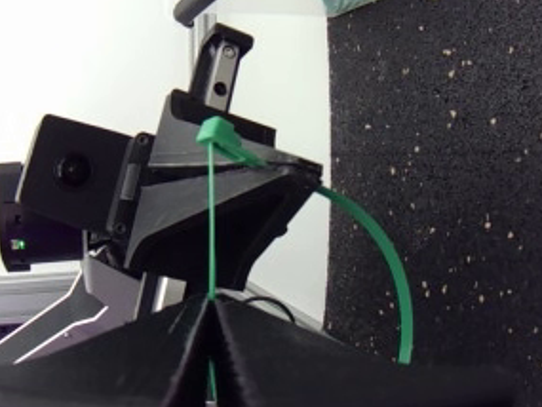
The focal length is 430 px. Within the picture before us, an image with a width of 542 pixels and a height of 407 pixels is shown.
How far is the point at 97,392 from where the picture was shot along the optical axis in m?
0.04

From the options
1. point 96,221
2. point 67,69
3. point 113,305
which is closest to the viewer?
point 96,221

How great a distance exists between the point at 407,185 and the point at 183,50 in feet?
1.82

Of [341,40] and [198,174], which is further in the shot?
[341,40]

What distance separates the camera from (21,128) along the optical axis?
25.21 inches

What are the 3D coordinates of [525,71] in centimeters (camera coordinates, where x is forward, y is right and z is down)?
(25.7, 18.2, -8.9)

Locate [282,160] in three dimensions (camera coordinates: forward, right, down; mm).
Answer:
(106, 3, -10)

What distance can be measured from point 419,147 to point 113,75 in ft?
1.86

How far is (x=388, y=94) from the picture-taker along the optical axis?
38.1 centimetres

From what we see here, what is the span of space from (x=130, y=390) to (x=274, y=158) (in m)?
0.07

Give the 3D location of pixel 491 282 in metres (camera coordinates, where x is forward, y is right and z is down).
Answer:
(0.297, 0.170, 0.060)

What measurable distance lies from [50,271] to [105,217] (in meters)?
0.60

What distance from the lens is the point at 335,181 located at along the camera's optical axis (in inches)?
18.30

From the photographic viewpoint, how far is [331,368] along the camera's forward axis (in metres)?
0.06

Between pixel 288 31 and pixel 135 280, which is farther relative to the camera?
pixel 288 31

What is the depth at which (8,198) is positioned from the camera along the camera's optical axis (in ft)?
0.71

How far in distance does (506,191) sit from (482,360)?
13.4 cm

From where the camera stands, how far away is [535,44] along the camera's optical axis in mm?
245

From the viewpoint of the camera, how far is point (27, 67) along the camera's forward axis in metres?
0.63

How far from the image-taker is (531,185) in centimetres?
26.4

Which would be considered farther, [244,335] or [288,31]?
[288,31]

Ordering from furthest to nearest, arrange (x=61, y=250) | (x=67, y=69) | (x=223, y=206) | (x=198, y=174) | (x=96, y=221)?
(x=67, y=69), (x=61, y=250), (x=96, y=221), (x=198, y=174), (x=223, y=206)

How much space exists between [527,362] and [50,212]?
0.32m
